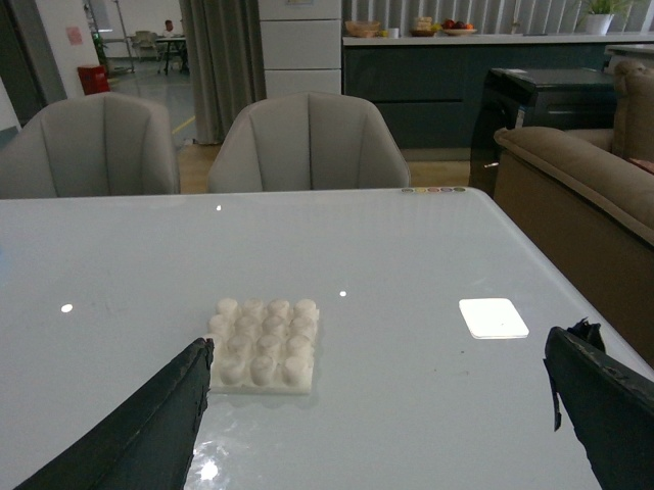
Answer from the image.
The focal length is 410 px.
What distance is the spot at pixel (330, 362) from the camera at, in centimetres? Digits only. 45.2
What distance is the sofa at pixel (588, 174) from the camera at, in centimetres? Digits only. 118.7
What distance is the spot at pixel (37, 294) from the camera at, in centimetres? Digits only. 57.8
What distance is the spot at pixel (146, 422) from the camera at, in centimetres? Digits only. 7.2
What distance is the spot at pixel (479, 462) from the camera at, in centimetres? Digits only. 35.1
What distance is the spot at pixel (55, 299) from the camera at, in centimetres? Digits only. 56.7
